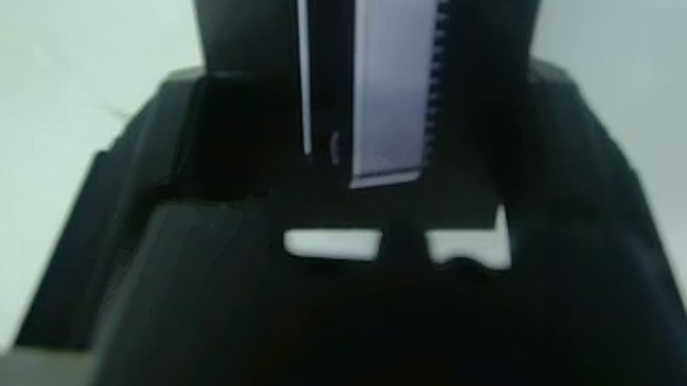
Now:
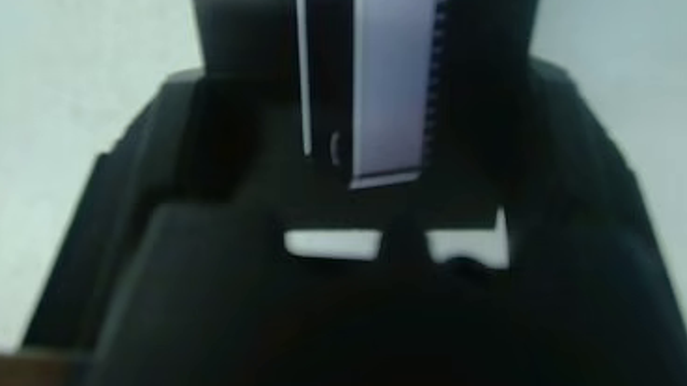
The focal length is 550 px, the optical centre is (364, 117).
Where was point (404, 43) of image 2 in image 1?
moved
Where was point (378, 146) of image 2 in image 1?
moved
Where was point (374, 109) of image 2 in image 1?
moved
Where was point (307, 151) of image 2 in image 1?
moved
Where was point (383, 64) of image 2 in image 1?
moved
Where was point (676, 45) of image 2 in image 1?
out of view
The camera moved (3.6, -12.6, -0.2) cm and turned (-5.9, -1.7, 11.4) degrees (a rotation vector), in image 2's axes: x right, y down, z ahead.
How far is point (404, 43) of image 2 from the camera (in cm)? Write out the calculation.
In image 1: it moved, so can't triangulate
Estimated depth ≈ 8.9 cm
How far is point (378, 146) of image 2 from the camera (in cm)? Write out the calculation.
In image 1: it moved, so can't triangulate
Estimated depth ≈ 9.9 cm
